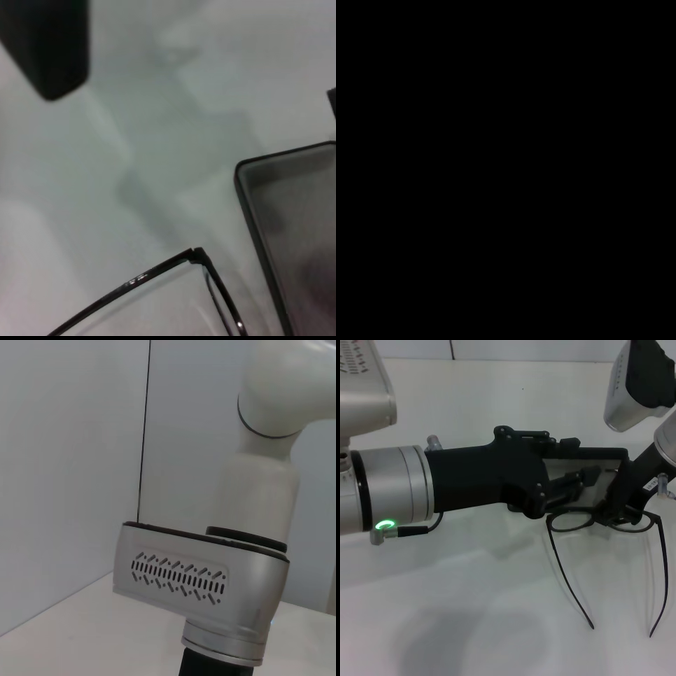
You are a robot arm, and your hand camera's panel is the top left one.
**Between point (241, 176) and point (65, 193), how far is it?
A. 0.974 m B. 0.463 m C. 0.220 m D. 0.105 m**
D.

**How far is point (148, 322) from point (130, 106)?
A. 0.044 m B. 0.134 m C. 0.077 m**
B.

**How much distance separates the camera from point (153, 142)?
A. 0.161 m B. 0.266 m**
B.

**how far is point (158, 101) from point (5, 251) in real life
A. 0.131 m B. 0.070 m**
A.

**In this image, is point (158, 101) over 0.2 m away from the camera?
A. Yes B. No**
A.

